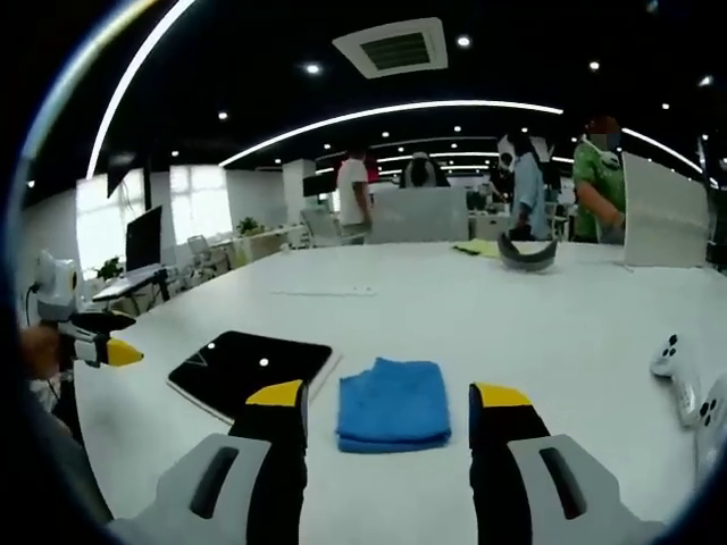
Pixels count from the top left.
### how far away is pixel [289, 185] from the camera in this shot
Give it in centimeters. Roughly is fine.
574

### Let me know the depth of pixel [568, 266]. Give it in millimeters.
517

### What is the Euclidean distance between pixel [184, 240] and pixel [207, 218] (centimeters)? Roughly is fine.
74

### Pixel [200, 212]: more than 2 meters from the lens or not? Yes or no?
yes

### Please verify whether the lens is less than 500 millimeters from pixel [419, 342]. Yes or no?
yes

